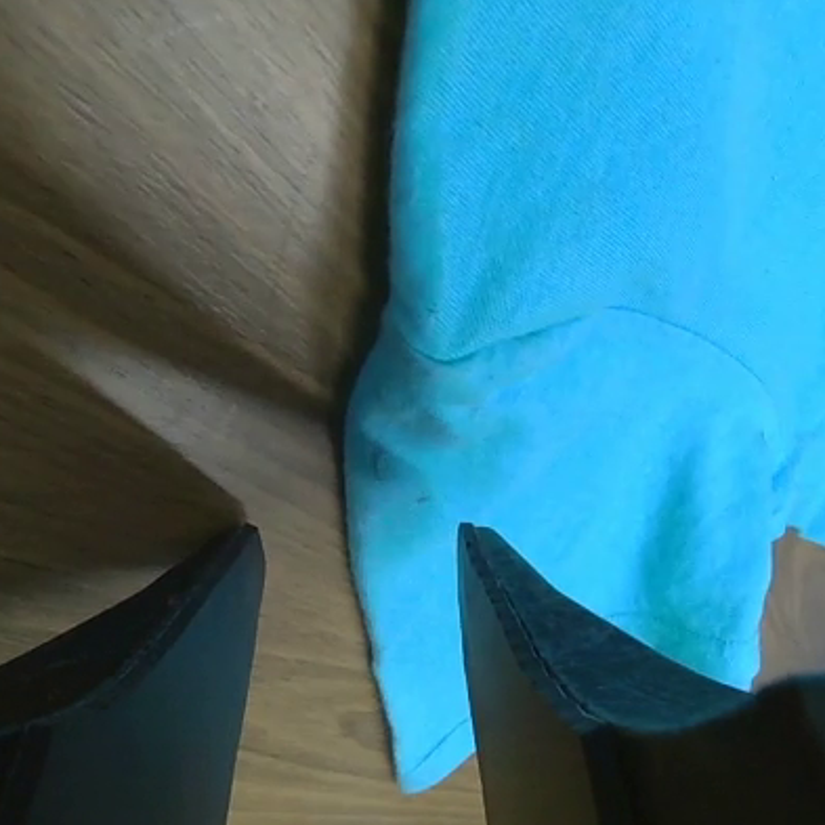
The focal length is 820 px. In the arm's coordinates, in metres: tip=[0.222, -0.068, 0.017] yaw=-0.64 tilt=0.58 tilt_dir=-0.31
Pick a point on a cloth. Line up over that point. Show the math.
Cloth: at (723, 273)
Going straight down, the gripper lands at: (325, 503)
Offset right in the image ~ 0.094 m
Offset up in the image ~ 0.025 m
Image right, in the arm's axes = (cos(yaw), sin(yaw)) = (cos(-0.64), sin(-0.64)) = (0.802, -0.597)
Image up, in the arm's axes = (-sin(yaw), cos(yaw)) = (0.597, 0.802)
Move = offset right * image right + offset up * image up = 0.094 * (0.802, -0.597) + 0.025 * (0.597, 0.802) = (0.090, -0.036) m
Target = tip + move = (0.222, -0.068) + (0.090, -0.036) = (0.312, -0.104) m
Distance to move = sqrt(0.090**2 + (-0.036)**2) = 0.097 m
Lined up already (within 0.02 m)? 0.097 >= 0.02, so no
